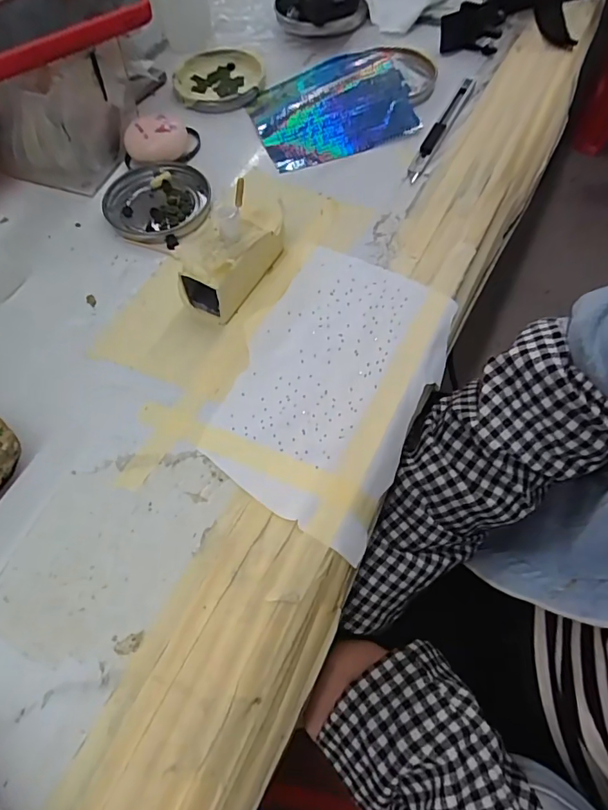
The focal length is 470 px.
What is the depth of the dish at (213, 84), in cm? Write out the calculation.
Opposite edges: (172, 80), (264, 80)
Actual size ~ 8.2 cm
Apparent size = 264 - 172 = 92 px
Distance = focal length * actual size / apparent size = 470 * 8.2 / 92 = 41.9 cm
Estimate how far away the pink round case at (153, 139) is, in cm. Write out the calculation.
Opposite edges: (123, 139), (191, 139)
Actual size ~ 5.4 cm
Apparent size = 191 - 123 = 68 px
Distance = focal length * actual size / apparent size = 470 * 5.4 / 68 = 37.3 cm
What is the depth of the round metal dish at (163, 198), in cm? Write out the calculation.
Opposite edges: (101, 203), (211, 203)
Actual size ~ 8.3 cm
Apparent size = 211 - 101 = 110 px
Distance = focal length * actual size / apparent size = 470 * 8.3 / 110 = 35.5 cm
